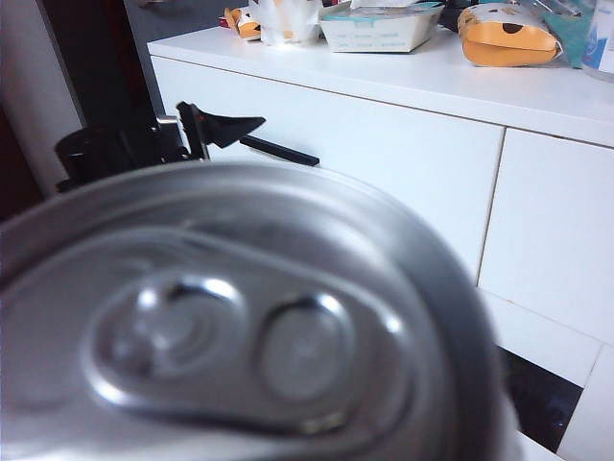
The camera's distance to the point at (14, 152) comes out to two thousand fifty millimetres.
The distance from the camera to the point at (67, 112) minus the distance to the point at (492, 174) comes out to one thousand seven hundred seventy-eight millimetres.
From where the picture was taken, the point at (4, 80) is about one thousand nine hundred twenty-eight millimetres away.
The camera sees the point at (343, 164) at a depth of five hundred fifty-one millimetres.
The point at (572, 279) appears at a camera distance of four hundred fifteen millimetres.
Judging by eye, the point at (454, 149) is four hundred thirty-five millimetres from the camera.
distance from the point at (14, 152) to the point at (572, 279) is roughly two thousand three hundred fifty-one millimetres
The estimated distance from the point at (454, 149) to the point at (492, 174) is forty-four millimetres.
